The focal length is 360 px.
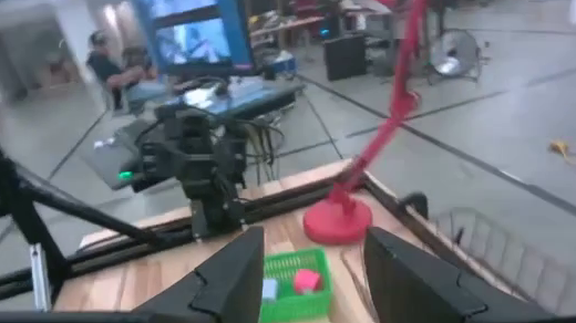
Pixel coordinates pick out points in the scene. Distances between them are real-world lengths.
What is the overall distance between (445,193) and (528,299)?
190.7 centimetres

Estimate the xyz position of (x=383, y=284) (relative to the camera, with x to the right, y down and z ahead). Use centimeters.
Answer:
(2.4, 3.2, 9.0)

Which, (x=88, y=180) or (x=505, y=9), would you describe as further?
(x=505, y=9)

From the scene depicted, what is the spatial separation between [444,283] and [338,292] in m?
0.572

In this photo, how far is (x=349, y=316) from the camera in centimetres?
55.2

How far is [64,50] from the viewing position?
4.686 metres

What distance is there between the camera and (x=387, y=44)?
5.291 meters

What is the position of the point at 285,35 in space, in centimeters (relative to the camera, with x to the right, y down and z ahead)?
(-4.6, -180.9, 527.0)

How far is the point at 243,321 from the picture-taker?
73mm

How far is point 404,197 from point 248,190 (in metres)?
0.413

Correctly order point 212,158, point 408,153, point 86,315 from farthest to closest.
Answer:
point 408,153
point 212,158
point 86,315

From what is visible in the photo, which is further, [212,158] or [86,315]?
[212,158]

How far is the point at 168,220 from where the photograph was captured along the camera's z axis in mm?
891

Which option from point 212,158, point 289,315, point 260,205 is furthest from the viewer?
point 260,205

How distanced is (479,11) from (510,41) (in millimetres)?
785

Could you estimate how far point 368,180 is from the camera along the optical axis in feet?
2.878

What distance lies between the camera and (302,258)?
0.632m

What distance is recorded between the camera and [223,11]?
111.4cm

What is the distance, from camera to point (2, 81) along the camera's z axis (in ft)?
15.080

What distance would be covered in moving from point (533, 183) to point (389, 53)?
11.200 ft

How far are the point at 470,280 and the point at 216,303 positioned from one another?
0.049 metres

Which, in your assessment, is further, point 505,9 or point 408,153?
point 505,9

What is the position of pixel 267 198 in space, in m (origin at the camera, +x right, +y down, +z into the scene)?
(-0.053, 0.094, 0.905)
